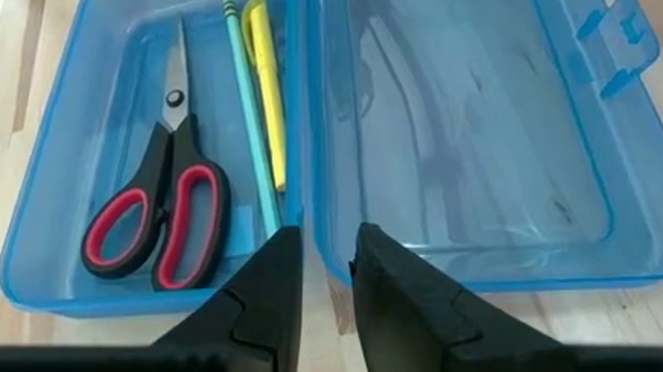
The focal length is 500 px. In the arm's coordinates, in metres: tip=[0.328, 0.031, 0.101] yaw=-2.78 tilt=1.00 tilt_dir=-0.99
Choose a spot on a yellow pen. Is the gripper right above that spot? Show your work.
Yellow pen: pixel (256, 31)
Spot straight below the gripper: (391, 360)
Offset right in the picture ≈ -0.054 m
Offset up in the picture ≈ 0.181 m
Picture right, in the arm's axes = (cos(yaw), sin(yaw)) = (cos(-2.78), sin(-2.78)) = (-0.935, -0.354)
Picture up, in the arm's axes = (-sin(yaw), cos(yaw)) = (0.354, -0.935)
Move = offset right · picture right + offset up · picture up = -0.054 · (-0.935, -0.354) + 0.181 · (0.354, -0.935) = (0.115, -0.150) m
New position = tip + move = (0.328, 0.031) + (0.115, -0.150) = (0.443, -0.119) m
Distance to move = √(0.115² + (-0.150)²) = 0.189 m
Lined up (within 0.02 m)? 0.189 ≥ 0.02, so no
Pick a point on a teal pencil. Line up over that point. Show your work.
Teal pencil: pixel (247, 87)
Spot straight below the gripper: (391, 360)
Offset right in the picture ≈ -0.060 m
Offset up in the picture ≈ 0.144 m
Picture right, in the arm's axes = (cos(yaw), sin(yaw)) = (cos(-2.78), sin(-2.78)) = (-0.935, -0.354)
Picture up, in the arm's axes = (-sin(yaw), cos(yaw)) = (0.354, -0.935)
Move = offset right · picture right + offset up · picture up = -0.060 · (-0.935, -0.354) + 0.144 · (0.354, -0.935) = (0.107, -0.113) m
New position = tip + move = (0.328, 0.031) + (0.107, -0.113) = (0.435, -0.082) m
Distance to move = √(0.107² + (-0.113)²) = 0.156 m
Lined up before the move (within 0.02 m)? 0.156 ≥ 0.02, so no
